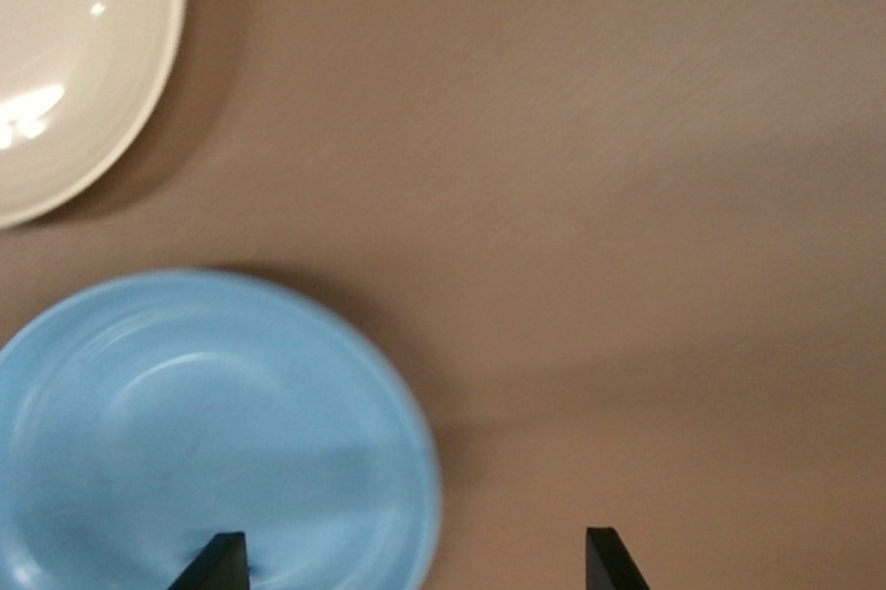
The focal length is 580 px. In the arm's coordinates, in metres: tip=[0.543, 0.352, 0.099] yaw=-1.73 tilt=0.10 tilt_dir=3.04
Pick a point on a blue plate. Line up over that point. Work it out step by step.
Blue plate: at (201, 448)
Going straight down, the gripper lands at: (426, 434)
Offset right in the image ≈ -0.102 m
Offset up in the image ≈ -0.012 m
Image right, in the arm's axes = (cos(yaw), sin(yaw)) = (cos(-1.73), sin(-1.73)) = (-0.159, -0.987)
Image up, in the arm's axes = (-sin(yaw), cos(yaw)) = (0.987, -0.159)
Move = offset right * image right + offset up * image up = -0.102 * (-0.159, -0.987) + (-0.012) * (0.987, -0.159) = (0.004, 0.103) m
Goal = tip + move = (0.543, 0.352) + (0.004, 0.103) = (0.547, 0.455) m
Distance to move = sqrt(0.004^2 + 0.103^2) = 0.103 m
Lined up before the move (within 0.02 m)? 0.103 >= 0.02, so no
